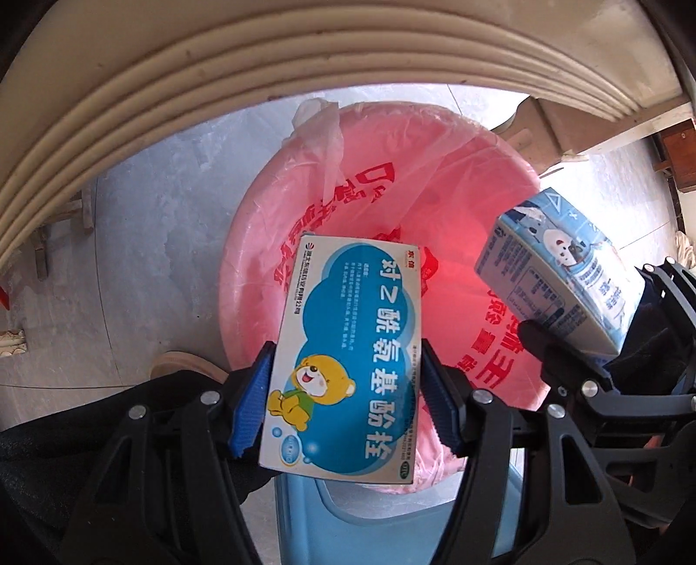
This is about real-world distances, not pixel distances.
distance the spot at pixel (368, 331) to the spot at pixel (142, 262)	458 millimetres.
the spot at pixel (232, 193) → the spot at pixel (161, 258) length	168 millimetres.
3D dist the spot at pixel (309, 450) to the spot at pixel (396, 288)	77 millimetres.
further back: the spot at pixel (142, 262) or the spot at pixel (396, 288)	The spot at pixel (142, 262).
the spot at pixel (309, 450) vs the spot at pixel (368, 331) nearer camera	The spot at pixel (309, 450).
